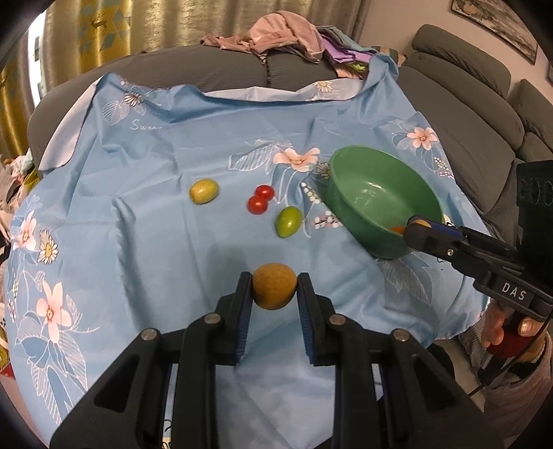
Of pixel (423,196) and pixel (318,121), which has the smaller depth?
[A] pixel (318,121)
[B] pixel (423,196)
Answer: B
how far is pixel (172,274) from pixel (215,275) in real life
[A] 5.5 cm
[B] 8.3 cm
Answer: A
What's the distance from my viewpoint to pixel (324,193)?
[A] 34.1 cm
[B] 67.7 cm
Answer: A
I want to know how far pixel (119,208) is from the camera.
[A] 42.2 cm
[B] 24.5 cm
Answer: B
please estimate depth for pixel (316,284)
[A] 25.1 cm
[B] 43.1 cm
Answer: A
i need the depth for pixel (172,274)
[A] 11.5 cm
[B] 23.3 cm
Answer: B
What's the z-distance of pixel (215,275) from the camera?
[A] 48.2 cm
[B] 24.3 cm
Answer: B
